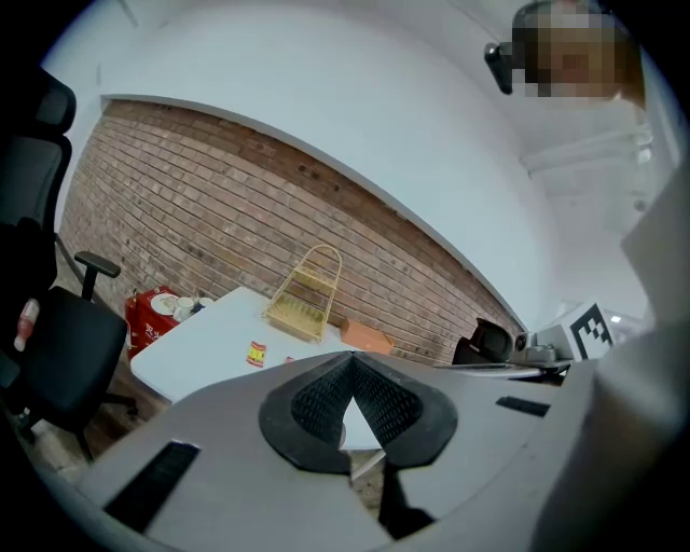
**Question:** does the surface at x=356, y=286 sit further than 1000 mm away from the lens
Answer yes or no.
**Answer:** No.

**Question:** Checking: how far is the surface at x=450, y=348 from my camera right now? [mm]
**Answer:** About 1092 mm.

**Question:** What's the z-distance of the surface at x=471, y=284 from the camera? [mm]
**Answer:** About 1056 mm.

